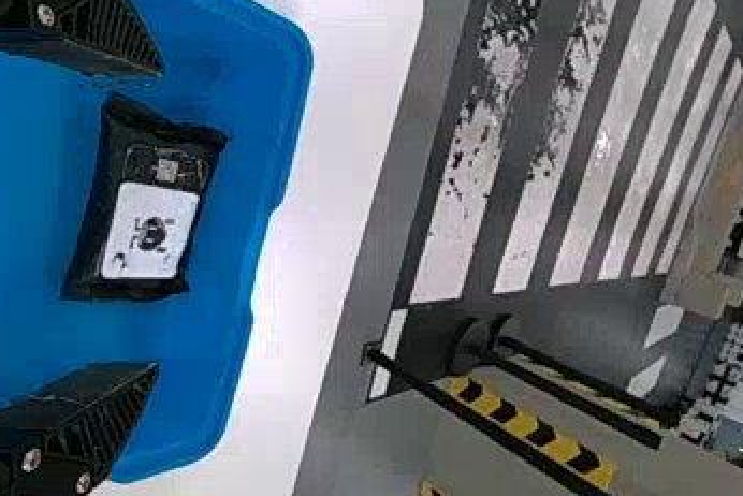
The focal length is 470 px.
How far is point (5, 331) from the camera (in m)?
0.306
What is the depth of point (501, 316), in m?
2.646
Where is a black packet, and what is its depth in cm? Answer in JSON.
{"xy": [157, 162], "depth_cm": 30.8}
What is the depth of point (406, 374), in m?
1.757
